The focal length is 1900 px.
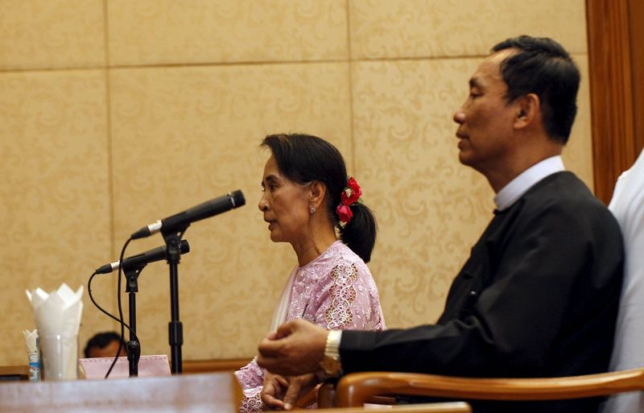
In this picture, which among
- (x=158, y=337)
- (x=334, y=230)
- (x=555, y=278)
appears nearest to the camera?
(x=555, y=278)

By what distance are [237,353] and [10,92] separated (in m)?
1.58

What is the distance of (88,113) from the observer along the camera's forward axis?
28.6 ft

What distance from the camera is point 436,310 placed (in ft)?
28.6

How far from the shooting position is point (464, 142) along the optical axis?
15.4ft

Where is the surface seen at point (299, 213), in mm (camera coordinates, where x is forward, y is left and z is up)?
(6203, 72, -24)

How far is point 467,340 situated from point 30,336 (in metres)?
2.13

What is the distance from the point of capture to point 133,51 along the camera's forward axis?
28.7ft

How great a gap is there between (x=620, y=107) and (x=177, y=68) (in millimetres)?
2056

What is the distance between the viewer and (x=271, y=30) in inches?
346

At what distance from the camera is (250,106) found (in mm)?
8750

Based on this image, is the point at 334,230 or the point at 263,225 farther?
the point at 263,225

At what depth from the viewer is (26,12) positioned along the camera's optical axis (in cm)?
873

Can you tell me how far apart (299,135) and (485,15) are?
2.70 m

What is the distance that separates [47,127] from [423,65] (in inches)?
69.4

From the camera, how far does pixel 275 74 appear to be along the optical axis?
28.8ft

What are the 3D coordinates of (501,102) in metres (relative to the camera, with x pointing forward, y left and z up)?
(4.55, -0.43, 0.25)

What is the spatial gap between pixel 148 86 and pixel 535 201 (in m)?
4.70

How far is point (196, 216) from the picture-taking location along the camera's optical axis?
4.41m

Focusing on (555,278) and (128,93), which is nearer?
(555,278)

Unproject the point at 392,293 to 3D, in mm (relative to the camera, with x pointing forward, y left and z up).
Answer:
(8727, -323, -399)

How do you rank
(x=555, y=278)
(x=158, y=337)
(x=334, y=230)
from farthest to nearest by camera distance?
1. (x=158, y=337)
2. (x=334, y=230)
3. (x=555, y=278)

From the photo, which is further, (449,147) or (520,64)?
(449,147)
